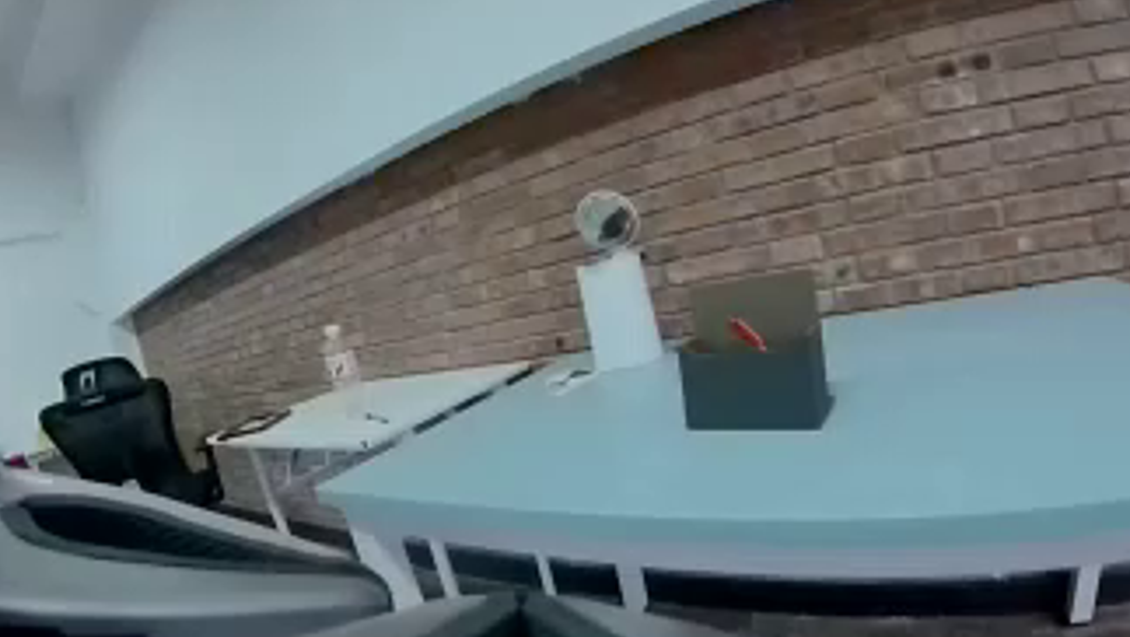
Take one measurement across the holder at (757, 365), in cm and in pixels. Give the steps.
Real size ≈ 15.5 cm
Opposite edges: (679, 362), (822, 347)
Size in the image = sqrt((822 - 679)^2 + (362 - 347)^2) = 144 px
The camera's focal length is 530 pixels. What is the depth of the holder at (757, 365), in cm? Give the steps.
Distance = focal length * real size / size in the image = 530 * 15.5 / 144 = 57.0 cm
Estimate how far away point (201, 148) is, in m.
1.993
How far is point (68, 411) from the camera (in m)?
1.590
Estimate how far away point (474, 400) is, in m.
1.265
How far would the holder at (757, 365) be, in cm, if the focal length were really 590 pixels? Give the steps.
Distance = focal length * real size / size in the image = 590 * 15.5 / 144 = 63.5 cm
